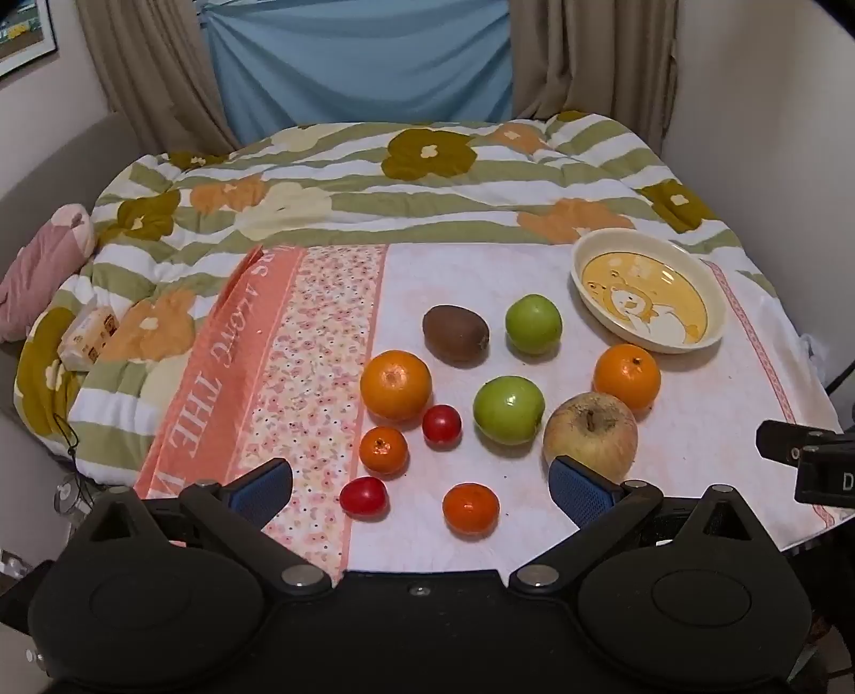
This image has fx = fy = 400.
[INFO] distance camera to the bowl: 405 mm.
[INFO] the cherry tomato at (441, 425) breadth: 31 mm.
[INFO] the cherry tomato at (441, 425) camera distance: 304 mm.
